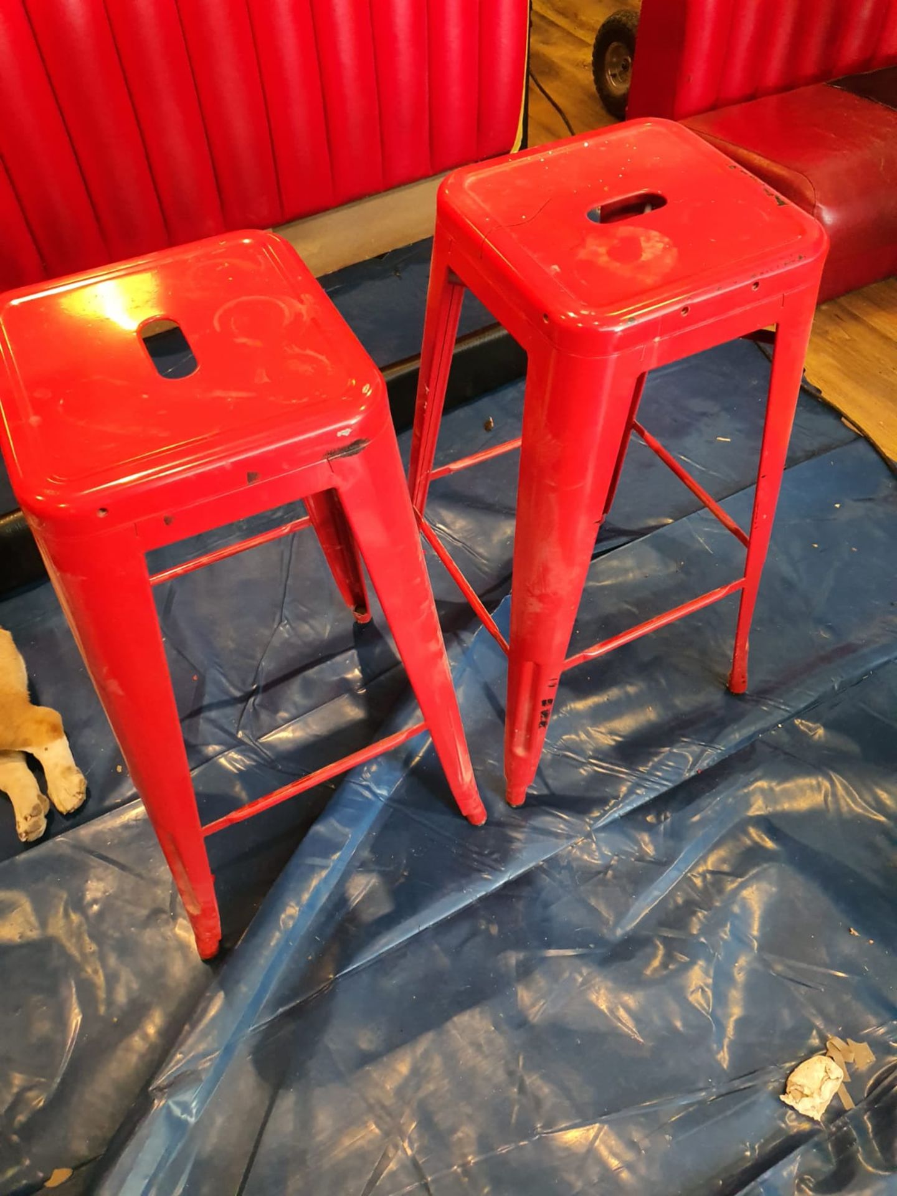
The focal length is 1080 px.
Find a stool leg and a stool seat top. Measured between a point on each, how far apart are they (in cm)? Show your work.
Stool leg: pixel (555, 534), depth ≈ 120.9 cm
Stool seat top: pixel (626, 224), depth ≈ 118.7 cm
Difference in the image plane ≈ 34.6 cm
Depth difference = 120.9 - 118.7 = 2.2 cm
Straight-line distance = sqrt(difference in the image plane^2 + depth difference^2) = sqrt(34.6^2 + 2.2^2) = 34.7 cm
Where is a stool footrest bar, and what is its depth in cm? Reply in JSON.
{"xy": [314, 780], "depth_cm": 134.7}
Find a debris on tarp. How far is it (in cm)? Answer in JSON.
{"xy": [825, 1076], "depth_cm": 129.6}
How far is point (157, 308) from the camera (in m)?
1.136
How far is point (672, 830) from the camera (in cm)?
151.1
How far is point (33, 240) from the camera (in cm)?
193.9
